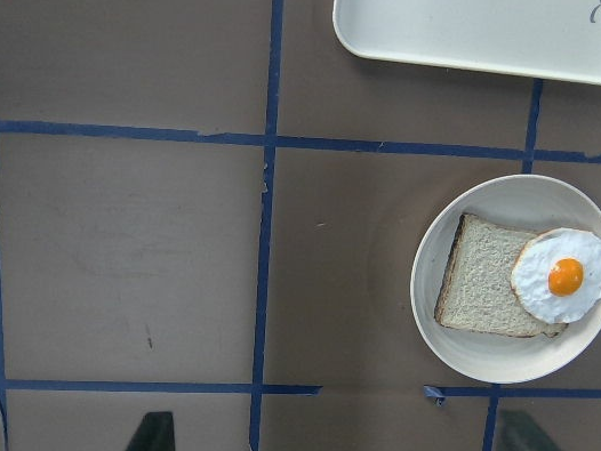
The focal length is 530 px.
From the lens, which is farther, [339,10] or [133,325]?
[133,325]

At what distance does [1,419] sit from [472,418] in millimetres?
462

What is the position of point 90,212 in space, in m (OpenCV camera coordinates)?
(-0.188, -0.011, 0.471)

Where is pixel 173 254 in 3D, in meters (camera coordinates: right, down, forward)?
(-0.117, 0.026, 0.484)

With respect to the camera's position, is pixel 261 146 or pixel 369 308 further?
pixel 369 308

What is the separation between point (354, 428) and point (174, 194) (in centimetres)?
29.2

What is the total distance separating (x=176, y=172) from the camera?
0.47m

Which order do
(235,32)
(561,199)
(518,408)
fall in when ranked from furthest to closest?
(518,408), (561,199), (235,32)

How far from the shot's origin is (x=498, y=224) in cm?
50.1

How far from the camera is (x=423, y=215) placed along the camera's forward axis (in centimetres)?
49.9

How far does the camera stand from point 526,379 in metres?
0.51

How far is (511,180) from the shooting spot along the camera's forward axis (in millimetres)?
475

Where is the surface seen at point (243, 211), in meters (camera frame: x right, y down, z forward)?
(-0.052, -0.013, 0.484)

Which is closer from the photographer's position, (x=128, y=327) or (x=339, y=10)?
(x=339, y=10)

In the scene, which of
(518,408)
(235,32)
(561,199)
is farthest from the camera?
(518,408)

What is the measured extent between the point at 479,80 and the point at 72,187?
0.38 m

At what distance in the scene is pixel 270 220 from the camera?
0.49 meters

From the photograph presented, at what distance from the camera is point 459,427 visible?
1.773 ft

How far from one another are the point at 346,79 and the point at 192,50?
136 millimetres

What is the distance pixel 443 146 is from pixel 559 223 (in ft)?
0.43

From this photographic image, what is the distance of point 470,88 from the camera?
0.48 metres

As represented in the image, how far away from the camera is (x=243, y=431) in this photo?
52.0 cm

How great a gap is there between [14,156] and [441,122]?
1.246ft
